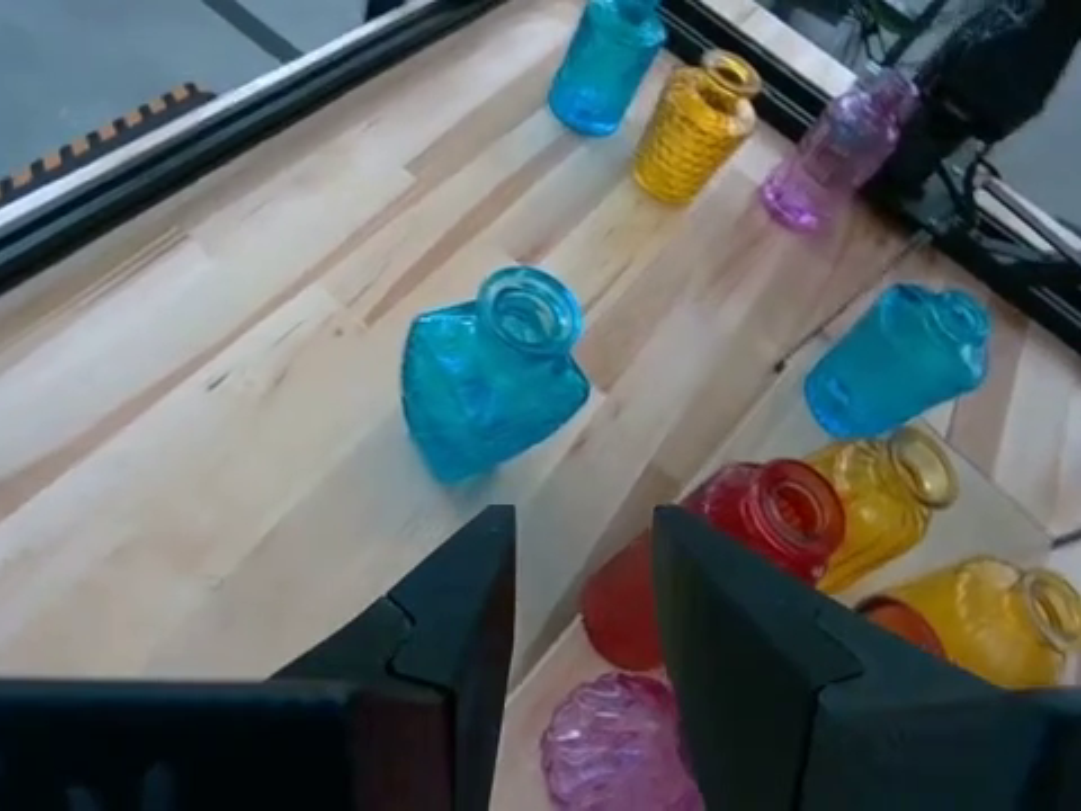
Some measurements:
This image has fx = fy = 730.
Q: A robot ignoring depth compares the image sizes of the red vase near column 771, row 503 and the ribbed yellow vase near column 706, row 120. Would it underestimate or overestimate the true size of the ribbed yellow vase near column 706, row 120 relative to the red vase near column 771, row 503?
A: underestimate
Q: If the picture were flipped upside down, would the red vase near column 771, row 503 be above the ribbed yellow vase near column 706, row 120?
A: yes
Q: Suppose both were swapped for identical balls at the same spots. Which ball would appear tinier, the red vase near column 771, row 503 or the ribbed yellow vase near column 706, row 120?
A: the ribbed yellow vase
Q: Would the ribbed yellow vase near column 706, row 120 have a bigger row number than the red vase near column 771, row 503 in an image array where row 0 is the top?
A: no
